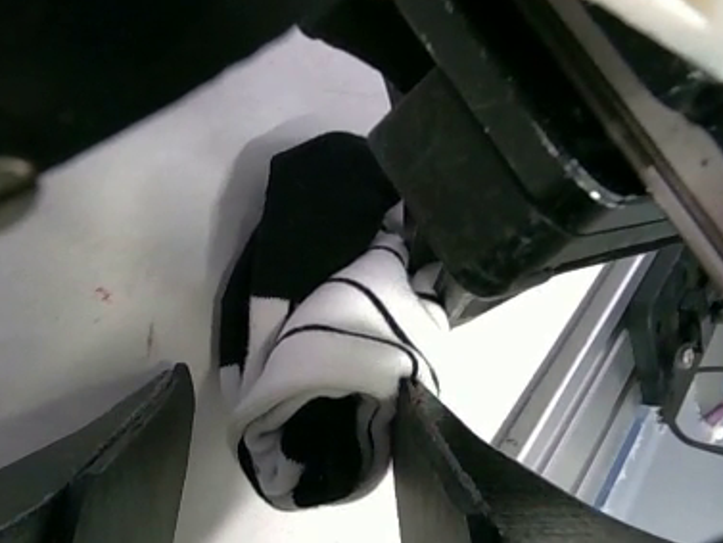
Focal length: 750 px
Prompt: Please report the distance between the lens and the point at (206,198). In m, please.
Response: ~0.155 m.

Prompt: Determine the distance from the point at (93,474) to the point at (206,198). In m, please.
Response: ~0.078 m.

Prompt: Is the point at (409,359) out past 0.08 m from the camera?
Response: Yes.

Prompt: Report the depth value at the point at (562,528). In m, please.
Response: ~0.077 m.

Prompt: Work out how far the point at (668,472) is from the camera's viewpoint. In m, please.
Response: ~0.378 m.

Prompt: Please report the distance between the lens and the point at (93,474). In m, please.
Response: ~0.089 m.

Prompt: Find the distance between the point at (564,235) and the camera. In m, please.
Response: ~0.068 m.

